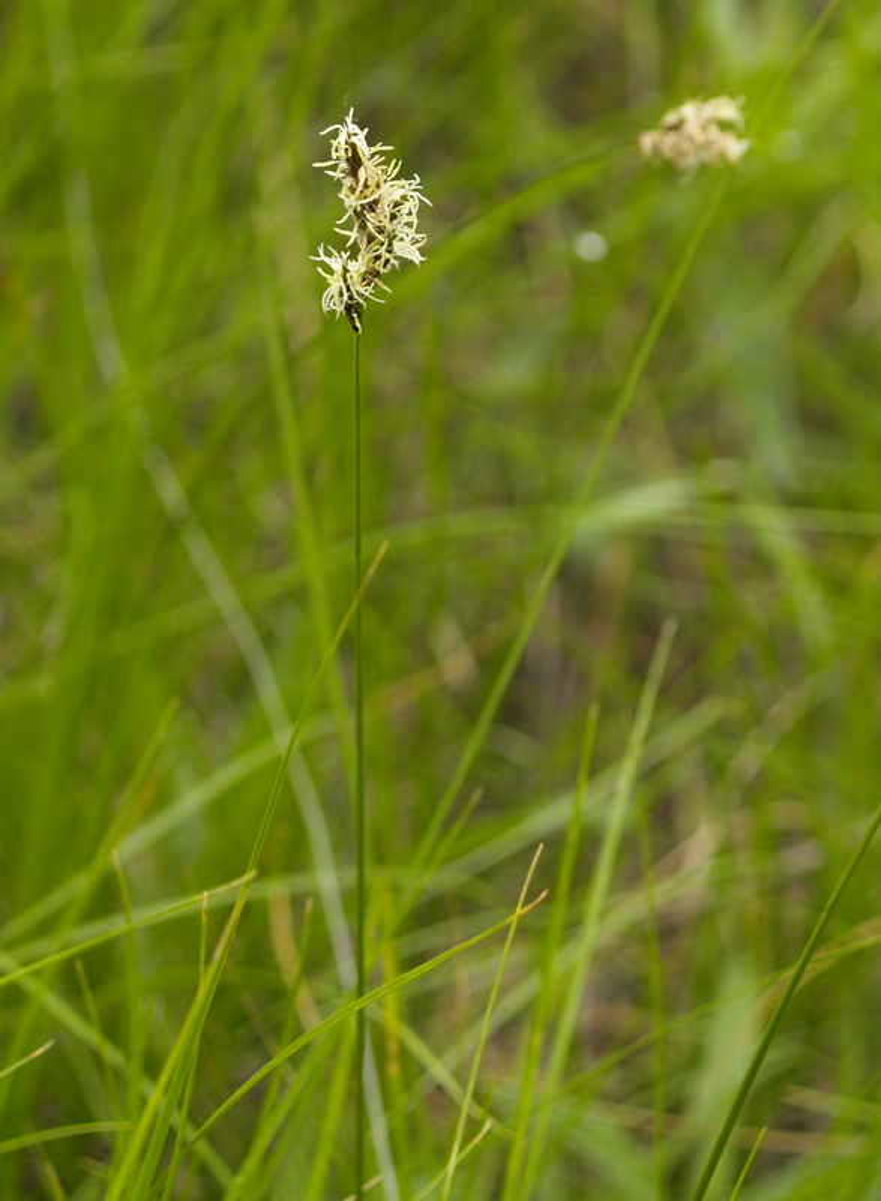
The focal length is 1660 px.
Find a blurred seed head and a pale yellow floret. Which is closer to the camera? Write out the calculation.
Blurred seed head: at (698, 135), depth ~ 21.4 cm
Pale yellow floret: at (368, 221), depth ~ 16.0 cm
Depths: 16.0 < 21.4
Closer to the camera: pale yellow floret
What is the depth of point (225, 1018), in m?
0.278
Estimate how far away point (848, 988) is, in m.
0.285
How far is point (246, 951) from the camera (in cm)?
28.5
